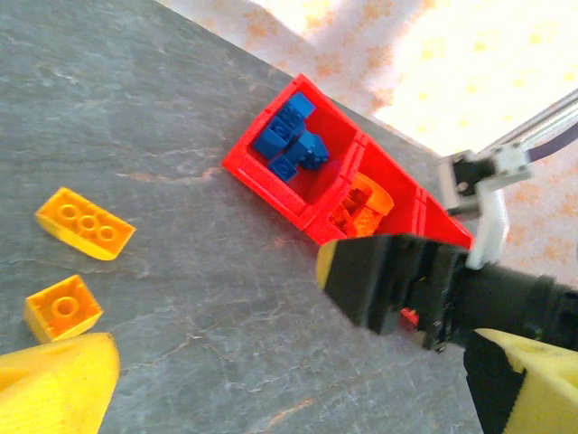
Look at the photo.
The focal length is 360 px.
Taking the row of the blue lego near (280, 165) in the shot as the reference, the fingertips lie below it.
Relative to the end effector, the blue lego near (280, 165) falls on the left.
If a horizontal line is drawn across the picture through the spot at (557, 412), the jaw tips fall above it.
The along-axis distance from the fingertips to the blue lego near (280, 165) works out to 14.1 in.
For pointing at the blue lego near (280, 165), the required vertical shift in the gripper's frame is down.
